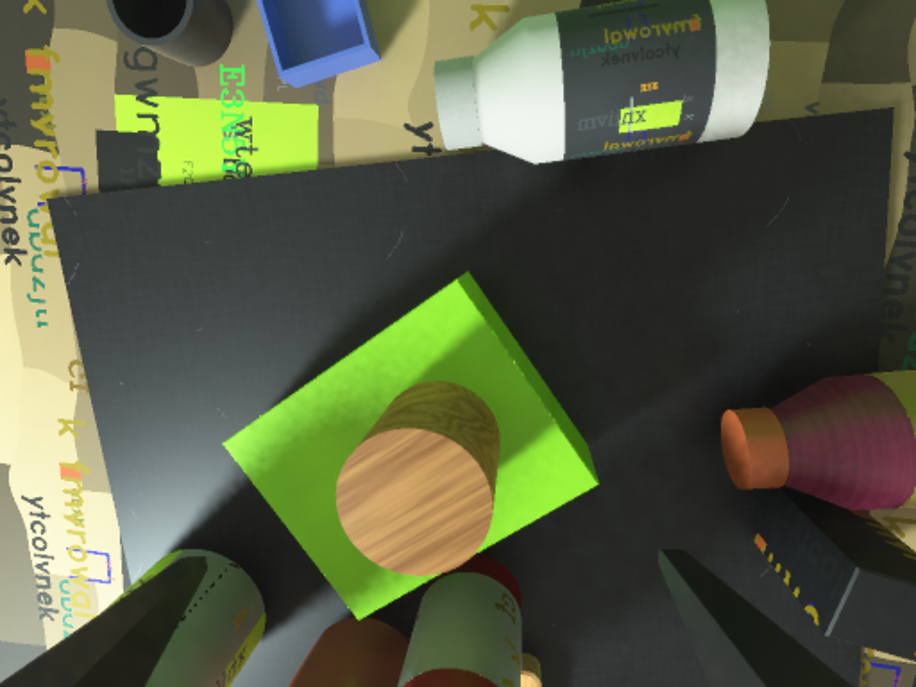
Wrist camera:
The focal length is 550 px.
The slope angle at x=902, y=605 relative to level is 0°.
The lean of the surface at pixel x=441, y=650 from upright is 0°.
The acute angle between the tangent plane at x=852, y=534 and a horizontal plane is 90°.
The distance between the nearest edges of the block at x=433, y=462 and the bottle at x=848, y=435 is 53 mm.
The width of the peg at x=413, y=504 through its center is 46 mm.
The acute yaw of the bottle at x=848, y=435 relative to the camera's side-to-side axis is 7°.
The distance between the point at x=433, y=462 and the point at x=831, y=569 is 147 mm.
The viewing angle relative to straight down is 13°.
